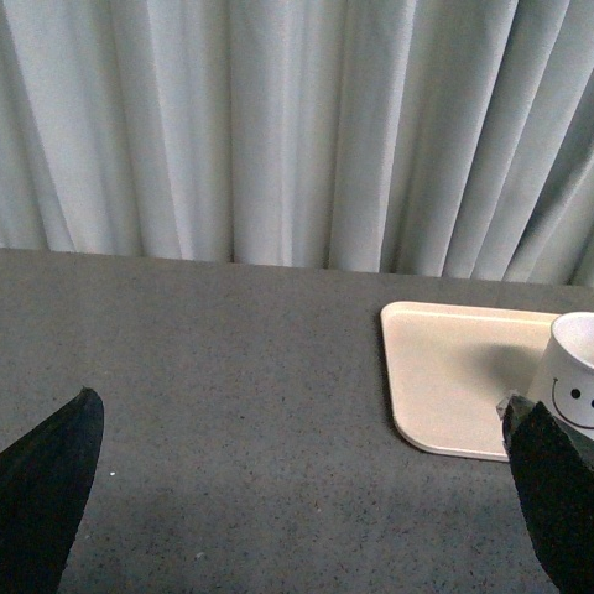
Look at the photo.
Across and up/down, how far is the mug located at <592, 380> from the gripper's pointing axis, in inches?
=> right: 9.3 and down: 6.1
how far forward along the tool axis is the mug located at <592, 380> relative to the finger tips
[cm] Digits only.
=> 20.2
